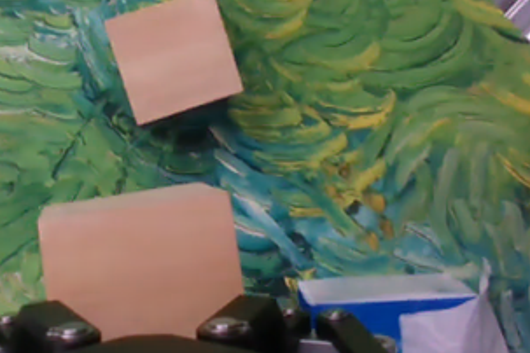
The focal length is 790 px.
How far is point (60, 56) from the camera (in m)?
0.469
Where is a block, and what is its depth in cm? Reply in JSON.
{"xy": [170, 46], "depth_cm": 41.7}
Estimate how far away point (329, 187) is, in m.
0.483
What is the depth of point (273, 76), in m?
0.478
